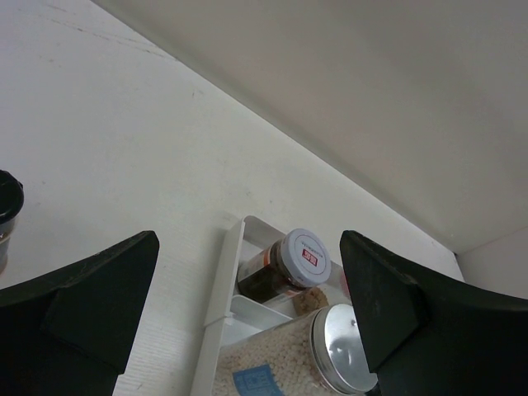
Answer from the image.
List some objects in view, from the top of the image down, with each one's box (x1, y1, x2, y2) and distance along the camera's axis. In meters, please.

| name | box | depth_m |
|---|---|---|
| white plastic organizer tray | [191, 216, 296, 396] | 0.341 |
| clear jar with silver lid | [237, 229, 332, 304] | 0.317 |
| brown cork | [293, 287, 329, 316] | 0.422 |
| clear jar with silver lid | [213, 304, 377, 396] | 0.204 |

